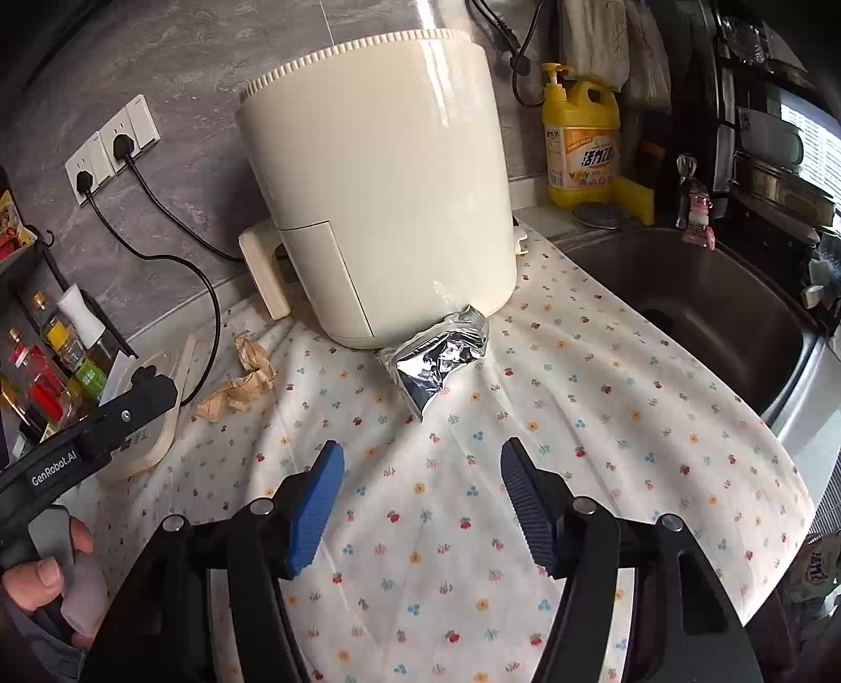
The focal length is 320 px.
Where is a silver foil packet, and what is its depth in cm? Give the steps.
Pixel: (438, 362)
Edges: (397, 387), (489, 327)
Size in pixels = √((489 - 397)² + (387 - 327)²) = 110 px
True size ≈ 8.1 cm
Depth = focal length · true size / size in pixels = 320 · 8.1 / 110 = 23.6 cm
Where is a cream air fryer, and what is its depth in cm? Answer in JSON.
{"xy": [377, 185], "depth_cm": 18.8}
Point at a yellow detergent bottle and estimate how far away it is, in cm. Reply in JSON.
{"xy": [580, 147], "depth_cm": 36.0}
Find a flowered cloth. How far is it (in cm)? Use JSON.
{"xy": [577, 421], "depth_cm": 20.7}
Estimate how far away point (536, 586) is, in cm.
14.0
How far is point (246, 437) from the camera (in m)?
0.261
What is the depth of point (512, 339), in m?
0.275
